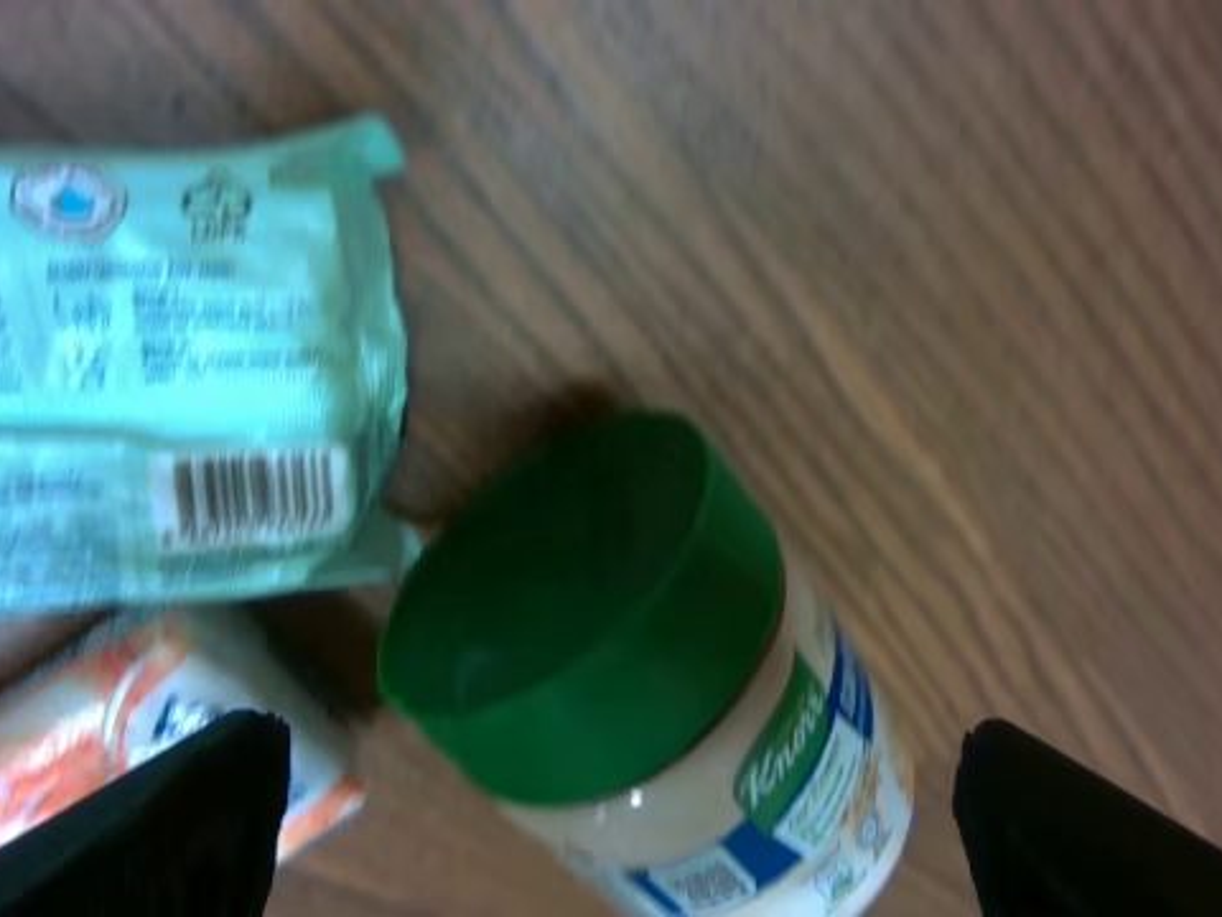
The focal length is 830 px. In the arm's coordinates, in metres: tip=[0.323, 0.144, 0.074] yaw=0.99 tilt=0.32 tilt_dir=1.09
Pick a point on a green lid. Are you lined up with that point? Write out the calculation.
Green lid: at (586, 615)
Spot straight below the gripper: (572, 641)
Offset right in the image ≈ 0.003 m
Offset up in the image ≈ 0.002 m
Image right, in the arm's axes = (cos(yaw), sin(yaw)) = (cos(0.99), sin(0.99)) = (0.549, 0.836)
Image up, in the arm's axes = (-sin(yaw), cos(yaw)) = (-0.836, 0.549)
Move = offset right * image right + offset up * image up = 0.003 * (0.549, 0.836) + 0.002 * (-0.836, 0.549) = (0.000, 0.004) m
Target = tip + move = (0.323, 0.144) + (0.000, 0.004) = (0.323, 0.148) m
Distance to move = sqrt(0.000^2 + 0.004^2) = 0.004 m
Lined up (within 0.02 m)? 0.004 < 0.02, so yes
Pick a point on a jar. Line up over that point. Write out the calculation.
Jar: at (619, 663)
Spot straight below the gripper: (572, 641)
Offset right in the image ≈ 0.006 m
Offset up in the image ≈ -0.001 m
Image right, in the arm's axes = (cos(yaw), sin(yaw)) = (cos(0.99), sin(0.99)) = (0.549, 0.836)
Image up, in the arm's axes = (-sin(yaw), cos(yaw)) = (-0.836, 0.549)
Move = offset right * image right + offset up * image up = 0.006 * (0.549, 0.836) + (-0.001) * (-0.836, 0.549) = (0.004, 0.004) m
Target = tip + move = (0.323, 0.144) + (0.004, 0.004) = (0.327, 0.148) m
Distance to move = sqrt(0.004^2 + 0.004^2) = 0.006 m
Lined up to begin with (within 0.02 m)? 0.006 < 0.02, so yes
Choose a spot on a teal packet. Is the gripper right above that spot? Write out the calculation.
Teal packet: at (115, 340)
Spot straight below the gripper: (572, 641)
Offset right in the image ≈ -0.057 m
Offset up in the image ≈ 0.038 m
Image right, in the arm's axes = (cos(yaw), sin(yaw)) = (cos(0.99), sin(0.99)) = (0.549, 0.836)
Image up, in the arm's axes = (-sin(yaw), cos(yaw)) = (-0.836, 0.549)
Move = offset right * image right + offset up * image up = -0.057 * (0.549, 0.836) + 0.038 * (-0.836, 0.549) = (-0.063, -0.027) m
Target = tip + move = (0.323, 0.144) + (-0.063, -0.027) = (0.260, 0.117) m
Distance to move = sqrt((-0.063)^2 + (-0.027)^2) = 0.069 m
Lined up (within 0.02 m)? 0.069 >= 0.02, so no
